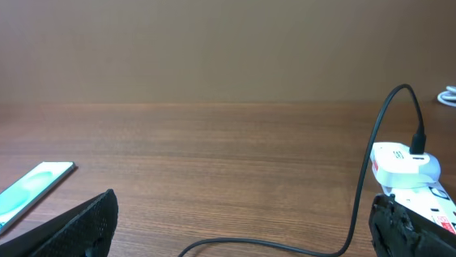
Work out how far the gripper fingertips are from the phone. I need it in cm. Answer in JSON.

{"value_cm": 44.1}

